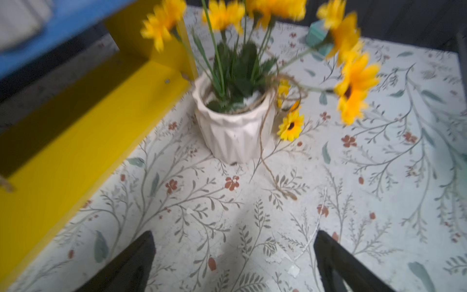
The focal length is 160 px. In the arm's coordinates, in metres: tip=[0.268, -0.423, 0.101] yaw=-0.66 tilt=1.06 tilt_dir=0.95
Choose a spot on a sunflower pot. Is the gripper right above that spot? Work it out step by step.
Sunflower pot: pixel (231, 132)
Where the gripper would land: (239, 248)
Error right in the image: about -0.004 m
Error up in the image: about 0.088 m
Image right, in the arm's axes = (cos(yaw), sin(yaw)) = (cos(-0.66), sin(-0.66)) = (0.790, -0.613)
Image up, in the arm's axes = (-sin(yaw), cos(yaw)) = (0.613, 0.790)
Move = error right * image right + error up * image up = -0.004 * (0.790, -0.613) + 0.088 * (0.613, 0.790) = (0.051, 0.072) m
Goal = tip + move = (0.268, -0.423) + (0.051, 0.072) = (0.319, -0.351) m
Distance to move = sqrt(0.051^2 + 0.072^2) = 0.088 m
Lined up (within 0.02 m)? 0.088 >= 0.02, so no
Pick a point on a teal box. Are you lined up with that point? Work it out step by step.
Teal box: pixel (317, 31)
Where the gripper would land: (239, 248)
Error right in the image: about 0.152 m
Error up in the image: about 0.324 m
Image right, in the arm's axes = (cos(yaw), sin(yaw)) = (cos(-0.66), sin(-0.66)) = (0.790, -0.613)
Image up, in the arm's axes = (-sin(yaw), cos(yaw)) = (0.613, 0.790)
Move = error right * image right + error up * image up = 0.152 * (0.790, -0.613) + 0.324 * (0.613, 0.790) = (0.319, 0.163) m
Goal = tip + move = (0.268, -0.423) + (0.319, 0.163) = (0.587, -0.260) m
Distance to move = sqrt(0.319^2 + 0.163^2) = 0.358 m
Lined up (within 0.02 m)? 0.358 >= 0.02, so no
